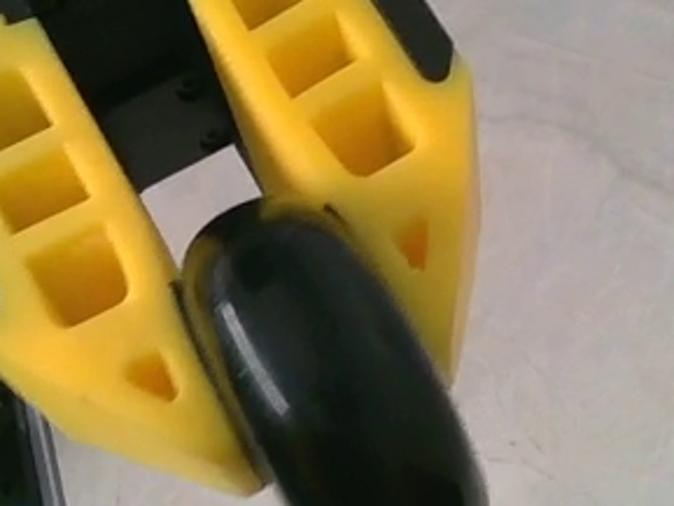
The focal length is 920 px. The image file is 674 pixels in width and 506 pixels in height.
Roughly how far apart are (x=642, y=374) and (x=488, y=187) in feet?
0.438

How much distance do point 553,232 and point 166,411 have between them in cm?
37.6

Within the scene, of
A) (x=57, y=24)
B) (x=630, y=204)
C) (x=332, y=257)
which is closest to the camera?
(x=332, y=257)

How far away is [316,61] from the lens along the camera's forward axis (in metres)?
0.117

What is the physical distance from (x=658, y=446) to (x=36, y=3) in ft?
1.061

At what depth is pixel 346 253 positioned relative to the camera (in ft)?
0.300

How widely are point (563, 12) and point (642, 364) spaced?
224 millimetres

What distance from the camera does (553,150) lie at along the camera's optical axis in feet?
1.579

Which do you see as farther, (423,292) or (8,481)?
(8,481)

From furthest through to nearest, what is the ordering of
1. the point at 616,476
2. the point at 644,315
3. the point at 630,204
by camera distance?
the point at 630,204
the point at 644,315
the point at 616,476

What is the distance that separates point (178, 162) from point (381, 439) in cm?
10.1

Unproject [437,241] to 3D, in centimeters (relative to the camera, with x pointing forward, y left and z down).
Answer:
(10.9, -1.2, -0.1)

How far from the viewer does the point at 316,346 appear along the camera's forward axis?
8.6 cm

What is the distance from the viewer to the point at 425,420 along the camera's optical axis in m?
0.087

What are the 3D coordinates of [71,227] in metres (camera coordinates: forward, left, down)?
(0.107, 0.032, -0.003)

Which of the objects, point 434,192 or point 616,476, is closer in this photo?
point 434,192

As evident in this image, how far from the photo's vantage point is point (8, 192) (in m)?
0.109

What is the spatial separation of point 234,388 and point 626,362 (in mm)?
341

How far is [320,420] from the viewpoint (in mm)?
86

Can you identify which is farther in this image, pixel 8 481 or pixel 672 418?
pixel 8 481

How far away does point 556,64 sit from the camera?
510mm

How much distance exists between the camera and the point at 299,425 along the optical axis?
8.6 cm

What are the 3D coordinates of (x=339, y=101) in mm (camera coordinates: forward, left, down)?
(112, 0, -19)
